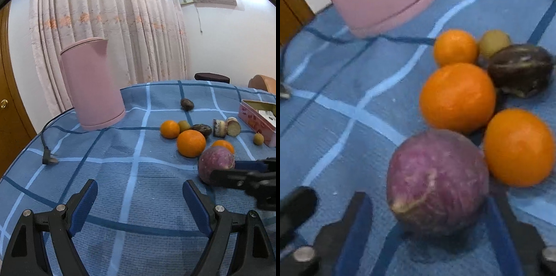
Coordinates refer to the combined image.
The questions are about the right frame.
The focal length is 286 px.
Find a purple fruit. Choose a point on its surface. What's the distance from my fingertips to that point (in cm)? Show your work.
Where the fingertips would meet: at (427, 206), depth ≈ 12.9 cm
Purple fruit: at (437, 182), depth ≈ 10.6 cm
Forward = object depth - fingertip depth = 10.6 - 12.9 = -2.3 cm
Right of the fingertips ≈ 0.3 cm
Down from the fingertips ≈ -1.6 cm
Straight-line distance = √(forward² + right² + down²) = √((-2.3)² + 0.3² + (-1.6)²) = 2.8 cm
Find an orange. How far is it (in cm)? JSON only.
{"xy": [519, 147], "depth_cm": 12.0}
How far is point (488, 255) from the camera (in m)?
0.121
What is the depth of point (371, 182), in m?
0.181
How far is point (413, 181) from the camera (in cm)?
10.7
